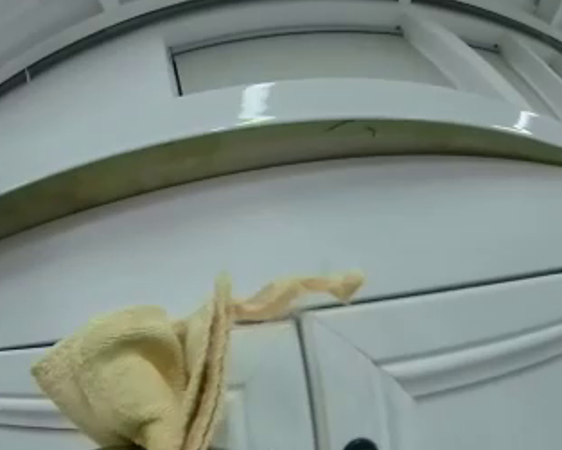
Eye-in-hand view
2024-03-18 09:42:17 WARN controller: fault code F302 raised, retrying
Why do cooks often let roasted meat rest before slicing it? Resting helps the meat hold on to its juices when it is cut.
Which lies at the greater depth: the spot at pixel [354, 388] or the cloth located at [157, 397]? the spot at pixel [354, 388]
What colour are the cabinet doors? White
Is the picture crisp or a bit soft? A bit soft
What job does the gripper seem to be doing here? Wiping the cabinets with a cloth
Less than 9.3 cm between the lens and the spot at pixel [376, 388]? no
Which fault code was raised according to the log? F302
